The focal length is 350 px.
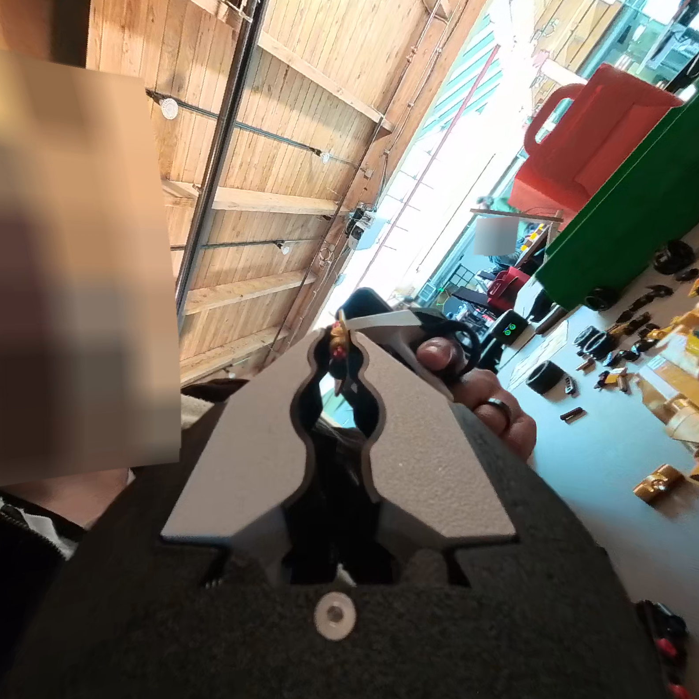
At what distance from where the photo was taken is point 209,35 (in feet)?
8.757

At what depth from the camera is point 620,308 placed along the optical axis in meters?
0.464

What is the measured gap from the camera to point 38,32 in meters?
1.337

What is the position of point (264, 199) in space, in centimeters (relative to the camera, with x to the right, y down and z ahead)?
(-96.0, -163.6, 401.4)

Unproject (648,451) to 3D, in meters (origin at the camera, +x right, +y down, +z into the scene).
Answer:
(0.192, 0.067, 0.230)

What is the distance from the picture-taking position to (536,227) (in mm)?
3549

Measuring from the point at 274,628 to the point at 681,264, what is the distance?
0.502 m

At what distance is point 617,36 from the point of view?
178.76 inches

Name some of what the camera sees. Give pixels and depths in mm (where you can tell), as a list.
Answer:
- table (605,543)
- green box (660,206): 450 mm
- model (696,383)

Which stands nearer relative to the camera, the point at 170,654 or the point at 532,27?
the point at 170,654

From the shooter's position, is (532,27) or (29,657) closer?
(29,657)

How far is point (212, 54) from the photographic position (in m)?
2.761

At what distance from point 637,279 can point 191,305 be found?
162.84 inches

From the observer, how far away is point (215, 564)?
57 millimetres

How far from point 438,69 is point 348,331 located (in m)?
5.811

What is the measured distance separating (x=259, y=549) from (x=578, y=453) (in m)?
0.316

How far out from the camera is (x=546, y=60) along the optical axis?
5.007 metres
